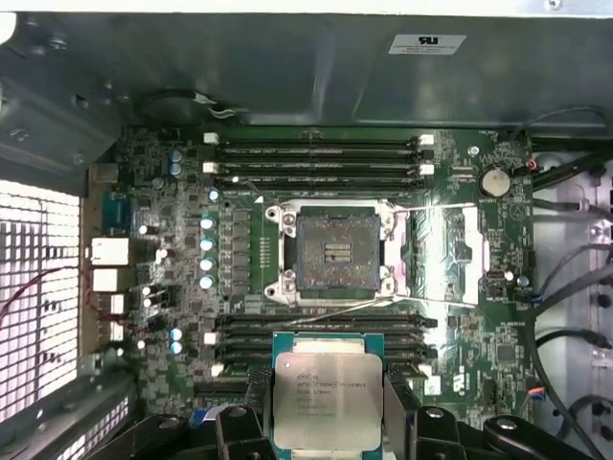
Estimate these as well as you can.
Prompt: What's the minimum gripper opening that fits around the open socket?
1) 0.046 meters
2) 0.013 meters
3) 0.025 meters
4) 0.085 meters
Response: 4) 0.085 meters

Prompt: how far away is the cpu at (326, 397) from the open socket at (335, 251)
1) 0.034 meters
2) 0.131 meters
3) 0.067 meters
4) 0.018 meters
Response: 2) 0.131 meters

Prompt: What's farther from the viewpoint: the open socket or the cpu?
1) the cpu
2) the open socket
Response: 2) the open socket

